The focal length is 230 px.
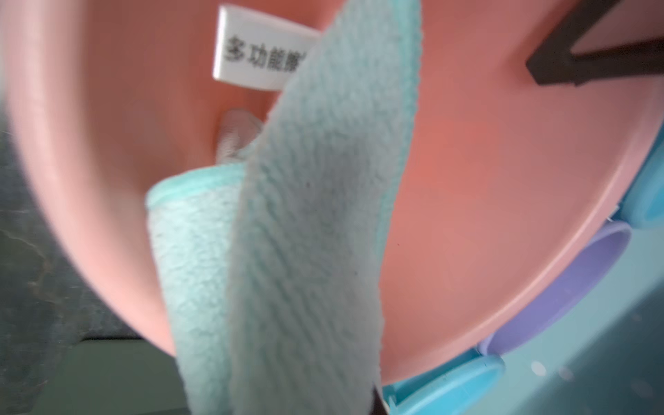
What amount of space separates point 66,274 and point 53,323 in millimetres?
69

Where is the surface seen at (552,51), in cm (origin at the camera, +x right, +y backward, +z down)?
(10.2, -10.5, -6.4)

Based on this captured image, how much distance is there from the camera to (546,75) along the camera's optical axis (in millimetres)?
112

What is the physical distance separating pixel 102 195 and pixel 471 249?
0.17 m

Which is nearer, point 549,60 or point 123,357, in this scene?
point 549,60

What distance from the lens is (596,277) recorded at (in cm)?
33.3

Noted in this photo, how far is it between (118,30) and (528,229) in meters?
0.19

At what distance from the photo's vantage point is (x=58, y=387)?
225 millimetres

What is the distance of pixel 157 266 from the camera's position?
61mm

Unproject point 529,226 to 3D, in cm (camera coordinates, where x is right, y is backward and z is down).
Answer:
(11.5, -13.2, 1.3)

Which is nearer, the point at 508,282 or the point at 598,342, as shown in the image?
the point at 508,282

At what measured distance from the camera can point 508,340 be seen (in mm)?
342

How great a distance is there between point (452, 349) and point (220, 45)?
15.4cm

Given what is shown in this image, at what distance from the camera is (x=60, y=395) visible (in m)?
0.22

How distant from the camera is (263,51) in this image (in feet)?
0.22

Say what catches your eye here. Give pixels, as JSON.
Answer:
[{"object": "cloth", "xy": [305, 233]}]

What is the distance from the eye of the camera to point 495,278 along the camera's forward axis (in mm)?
131

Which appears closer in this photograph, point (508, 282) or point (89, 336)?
point (508, 282)
